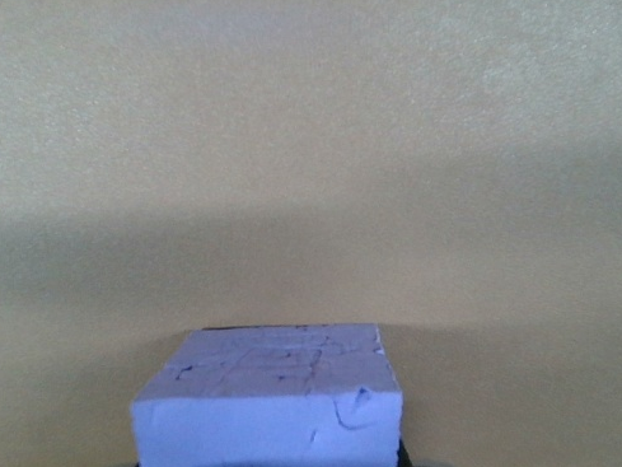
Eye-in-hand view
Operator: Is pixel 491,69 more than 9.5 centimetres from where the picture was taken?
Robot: Yes
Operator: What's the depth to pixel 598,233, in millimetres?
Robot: 158 millimetres
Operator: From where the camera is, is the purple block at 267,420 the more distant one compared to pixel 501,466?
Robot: No
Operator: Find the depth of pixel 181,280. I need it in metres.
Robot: 0.166 metres
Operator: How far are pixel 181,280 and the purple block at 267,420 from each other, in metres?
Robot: 0.073 metres
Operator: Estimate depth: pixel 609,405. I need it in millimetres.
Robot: 167 millimetres
